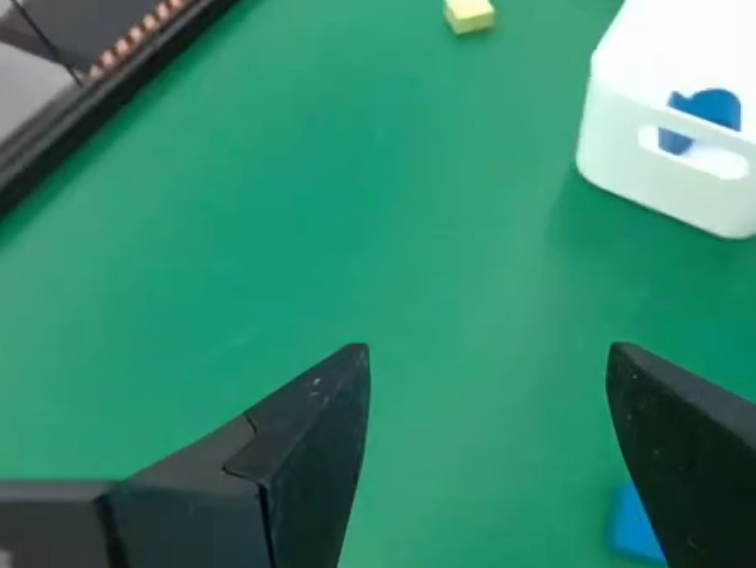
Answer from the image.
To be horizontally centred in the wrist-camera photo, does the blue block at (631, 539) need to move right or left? left
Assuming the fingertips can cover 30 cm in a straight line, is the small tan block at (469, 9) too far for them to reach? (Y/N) Y
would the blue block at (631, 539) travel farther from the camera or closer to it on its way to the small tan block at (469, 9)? farther
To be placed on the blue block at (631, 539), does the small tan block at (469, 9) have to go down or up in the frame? down
